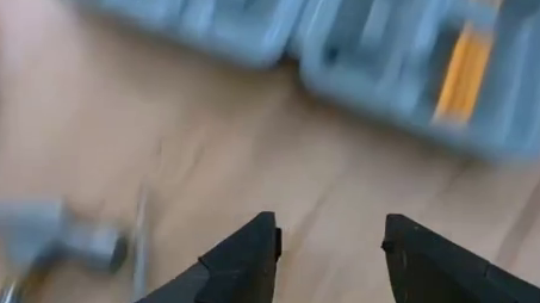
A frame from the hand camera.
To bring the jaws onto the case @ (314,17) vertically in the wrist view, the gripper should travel 5.9 cm up.
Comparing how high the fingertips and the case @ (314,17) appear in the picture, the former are lower.
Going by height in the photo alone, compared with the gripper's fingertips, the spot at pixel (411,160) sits higher.
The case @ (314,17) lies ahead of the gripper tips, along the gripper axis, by 10.4 cm.
